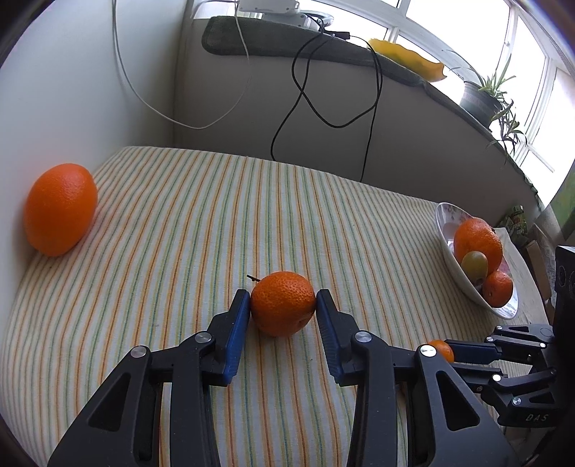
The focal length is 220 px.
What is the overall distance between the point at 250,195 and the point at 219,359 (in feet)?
0.497

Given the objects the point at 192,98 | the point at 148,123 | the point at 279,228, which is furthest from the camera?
the point at 192,98

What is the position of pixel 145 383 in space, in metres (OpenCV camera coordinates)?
(-0.046, 0.048, 0.051)

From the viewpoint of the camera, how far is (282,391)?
0.325 feet

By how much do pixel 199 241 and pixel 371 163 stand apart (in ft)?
1.442

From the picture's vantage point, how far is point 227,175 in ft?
0.692

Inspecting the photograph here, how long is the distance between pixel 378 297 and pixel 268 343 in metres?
0.092

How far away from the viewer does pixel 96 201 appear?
0.133m

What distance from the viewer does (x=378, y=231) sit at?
8.17 inches

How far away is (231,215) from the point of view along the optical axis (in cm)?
17.6

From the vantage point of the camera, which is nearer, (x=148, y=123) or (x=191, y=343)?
(x=191, y=343)

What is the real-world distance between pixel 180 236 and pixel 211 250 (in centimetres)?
2.7

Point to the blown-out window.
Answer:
(478, 32)

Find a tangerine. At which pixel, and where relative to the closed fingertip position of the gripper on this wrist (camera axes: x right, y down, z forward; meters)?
[282,308], offset (0.000, -0.001, -0.025)

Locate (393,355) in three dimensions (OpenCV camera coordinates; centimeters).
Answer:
(4.2, 4.5, 6.9)

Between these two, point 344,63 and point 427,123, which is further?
point 427,123

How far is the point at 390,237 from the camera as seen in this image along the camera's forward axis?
207mm

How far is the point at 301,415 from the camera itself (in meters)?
0.091

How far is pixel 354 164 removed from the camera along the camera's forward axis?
46.2cm
